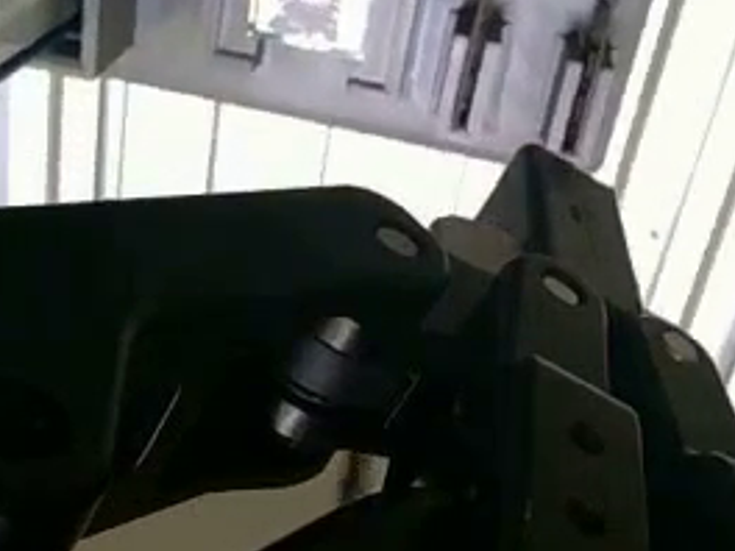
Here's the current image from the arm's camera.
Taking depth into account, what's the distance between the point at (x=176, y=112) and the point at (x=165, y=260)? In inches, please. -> 12 in
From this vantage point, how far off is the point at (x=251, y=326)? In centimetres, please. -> 10 cm
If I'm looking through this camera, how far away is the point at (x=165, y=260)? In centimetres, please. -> 10 cm
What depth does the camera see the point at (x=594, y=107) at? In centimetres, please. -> 34 cm
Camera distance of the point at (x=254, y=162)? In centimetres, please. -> 39 cm
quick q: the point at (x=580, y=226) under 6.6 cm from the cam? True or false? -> false
